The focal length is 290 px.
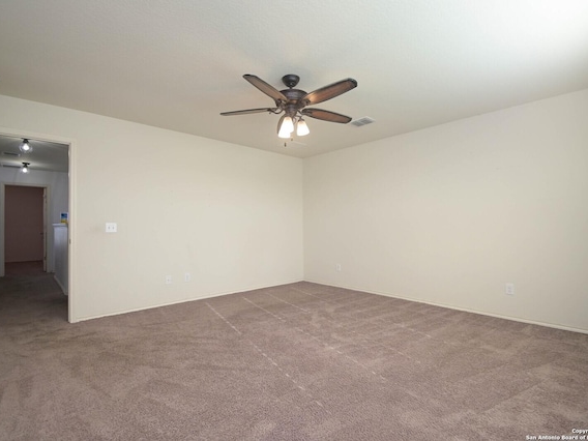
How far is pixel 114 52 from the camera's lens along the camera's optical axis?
2.25m

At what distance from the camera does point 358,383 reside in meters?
2.13

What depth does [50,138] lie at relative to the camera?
3.24 metres

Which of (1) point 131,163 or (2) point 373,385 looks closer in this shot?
(2) point 373,385

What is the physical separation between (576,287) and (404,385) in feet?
7.99

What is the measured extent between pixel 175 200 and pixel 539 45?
4.21m

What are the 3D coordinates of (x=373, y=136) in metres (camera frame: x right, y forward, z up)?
(1.21, 4.55, 1.30)

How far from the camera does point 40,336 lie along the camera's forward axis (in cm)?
288

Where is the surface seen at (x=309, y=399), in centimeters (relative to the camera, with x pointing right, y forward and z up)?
(10, 193, -118)

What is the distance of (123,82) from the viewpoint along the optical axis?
273 centimetres

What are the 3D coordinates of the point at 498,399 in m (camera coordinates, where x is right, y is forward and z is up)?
(1.33, 1.96, -1.17)

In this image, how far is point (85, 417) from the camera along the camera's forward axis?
1.70 metres

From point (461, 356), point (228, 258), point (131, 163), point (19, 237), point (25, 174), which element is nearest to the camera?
point (461, 356)

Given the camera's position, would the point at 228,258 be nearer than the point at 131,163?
No

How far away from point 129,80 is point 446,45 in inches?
107

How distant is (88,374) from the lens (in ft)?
7.17

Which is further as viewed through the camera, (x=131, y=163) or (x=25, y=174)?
(x=25, y=174)

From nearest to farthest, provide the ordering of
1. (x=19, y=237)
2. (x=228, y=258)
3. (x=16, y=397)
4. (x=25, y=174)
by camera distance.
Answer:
(x=16, y=397) < (x=228, y=258) < (x=25, y=174) < (x=19, y=237)

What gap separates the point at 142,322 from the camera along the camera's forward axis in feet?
11.0

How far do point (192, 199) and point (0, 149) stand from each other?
367cm

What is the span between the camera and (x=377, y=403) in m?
1.90

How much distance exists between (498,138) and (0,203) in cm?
940

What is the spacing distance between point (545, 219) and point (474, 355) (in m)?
1.83
